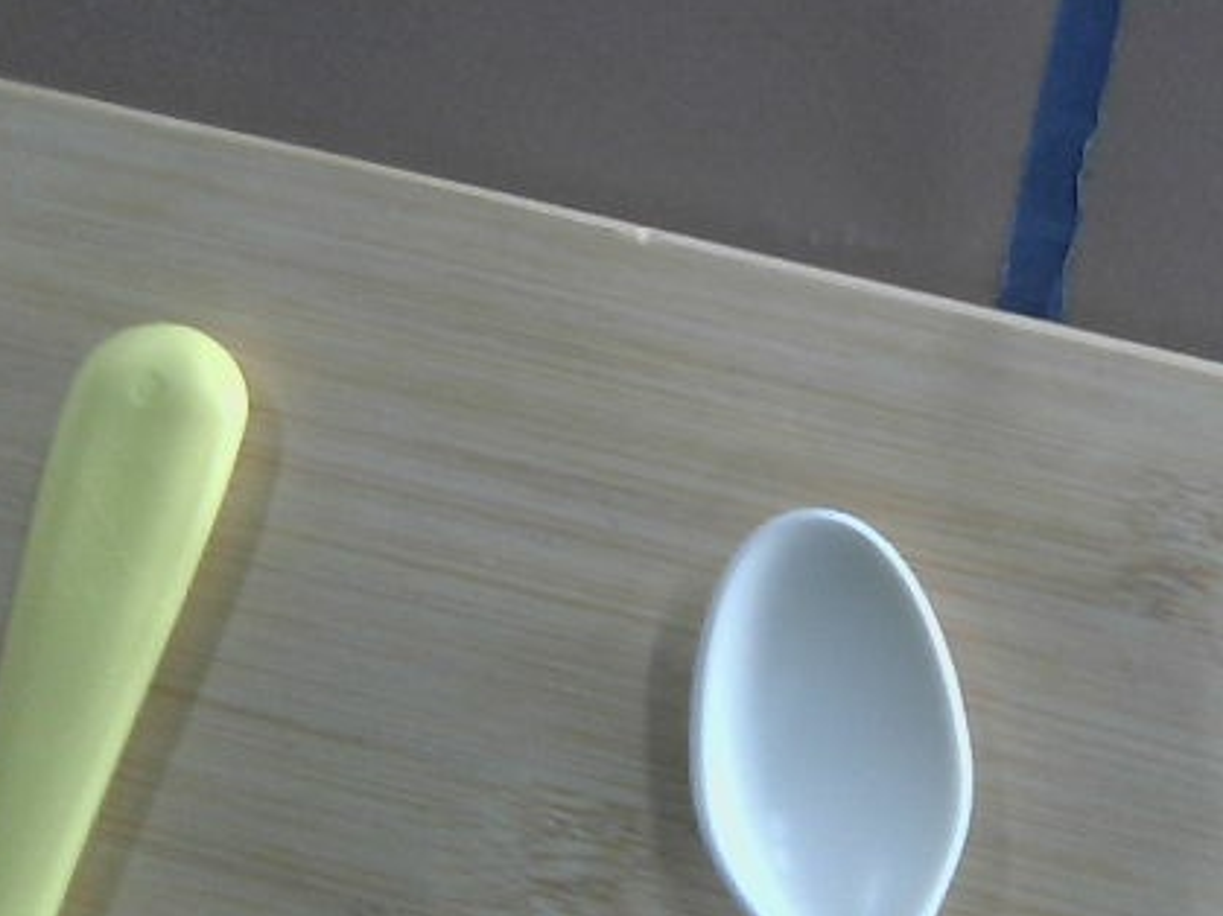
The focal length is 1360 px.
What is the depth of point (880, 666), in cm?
17.2
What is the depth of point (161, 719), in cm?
17.3
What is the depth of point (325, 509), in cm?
17.8
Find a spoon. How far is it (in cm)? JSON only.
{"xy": [827, 724], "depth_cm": 17.0}
